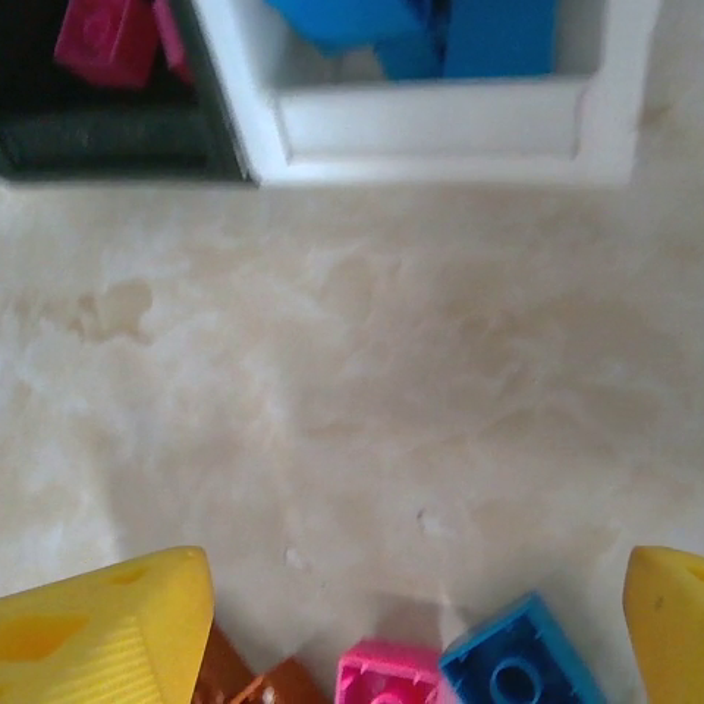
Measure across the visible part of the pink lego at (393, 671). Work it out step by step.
True span ≈ 3.1 cm
Opposite edges: (336, 671), (439, 671)
Span in the image = 439 − 336 = 103 px
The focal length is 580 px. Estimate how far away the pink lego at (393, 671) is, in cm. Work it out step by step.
Depth = focal length × true span / span in the image = 580 × 3.1 / 103 = 17.5 cm
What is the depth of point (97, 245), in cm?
25.0
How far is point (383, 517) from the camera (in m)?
0.195
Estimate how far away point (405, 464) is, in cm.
19.6
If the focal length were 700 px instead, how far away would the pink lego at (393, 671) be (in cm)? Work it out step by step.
Depth = focal length × true span / span in the image = 700 × 3.1 / 103 = 21.1 cm
